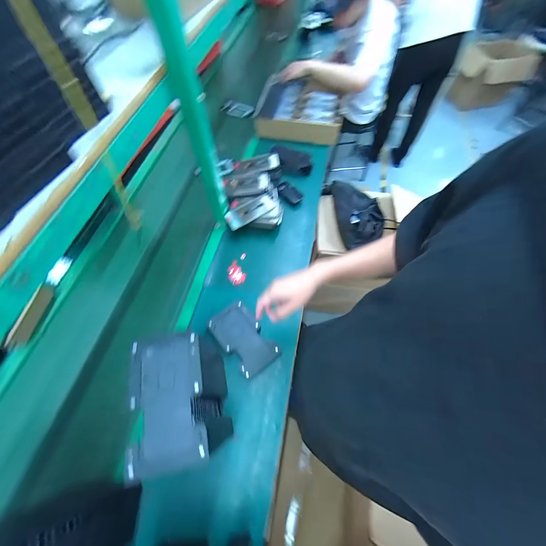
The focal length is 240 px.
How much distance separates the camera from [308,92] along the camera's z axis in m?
1.098

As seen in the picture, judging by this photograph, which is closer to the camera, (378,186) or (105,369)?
(105,369)

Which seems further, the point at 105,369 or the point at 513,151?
the point at 105,369

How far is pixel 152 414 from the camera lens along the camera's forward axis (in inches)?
14.06

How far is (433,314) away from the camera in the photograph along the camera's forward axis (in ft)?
0.832

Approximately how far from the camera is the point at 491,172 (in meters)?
0.240

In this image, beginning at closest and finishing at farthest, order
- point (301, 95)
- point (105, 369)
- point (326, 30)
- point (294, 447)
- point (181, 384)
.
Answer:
point (181, 384)
point (105, 369)
point (294, 447)
point (301, 95)
point (326, 30)

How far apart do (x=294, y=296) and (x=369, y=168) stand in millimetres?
2114

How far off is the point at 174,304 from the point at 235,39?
138.2cm

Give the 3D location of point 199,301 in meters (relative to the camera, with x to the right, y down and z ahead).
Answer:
(-0.220, 0.085, 0.724)

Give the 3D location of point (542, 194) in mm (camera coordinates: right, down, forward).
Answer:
(223, -64, 200)

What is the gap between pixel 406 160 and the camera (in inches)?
88.33

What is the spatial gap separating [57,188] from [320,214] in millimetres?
726

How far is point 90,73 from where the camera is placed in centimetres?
36.4

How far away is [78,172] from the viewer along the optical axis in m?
0.328

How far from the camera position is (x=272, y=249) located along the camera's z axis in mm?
793

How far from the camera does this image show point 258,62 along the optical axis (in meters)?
1.449

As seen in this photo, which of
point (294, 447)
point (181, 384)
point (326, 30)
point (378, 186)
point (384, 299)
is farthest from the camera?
point (378, 186)

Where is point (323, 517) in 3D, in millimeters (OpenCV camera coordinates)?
(155, 745, 737)

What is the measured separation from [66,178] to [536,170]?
511 mm

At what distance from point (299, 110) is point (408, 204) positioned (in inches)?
24.15

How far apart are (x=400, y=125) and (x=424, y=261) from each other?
264.2 centimetres
